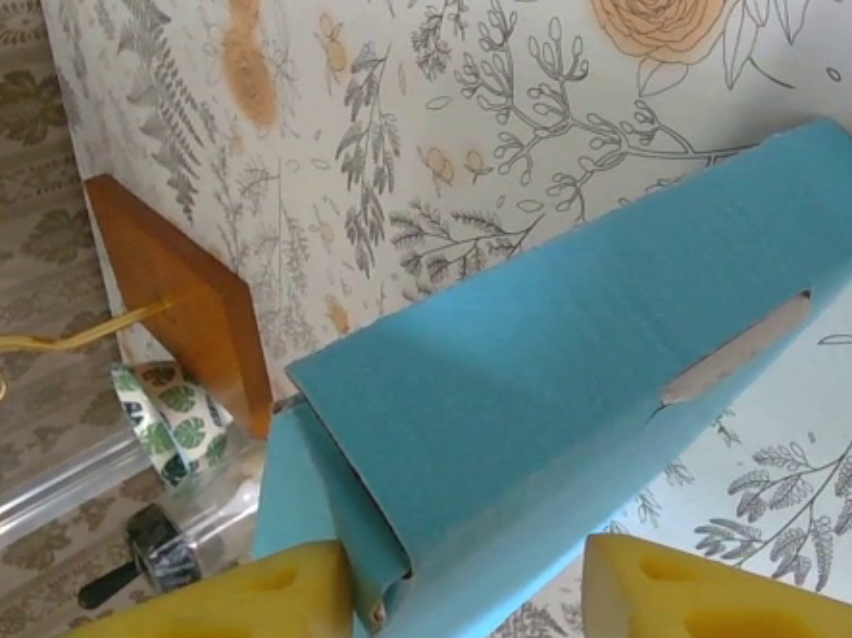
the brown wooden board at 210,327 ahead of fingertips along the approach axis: 35.1 cm
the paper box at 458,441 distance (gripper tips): 1.9 cm
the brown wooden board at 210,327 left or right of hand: left
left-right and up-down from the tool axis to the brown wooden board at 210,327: left by 15.7 cm / down by 15.2 cm
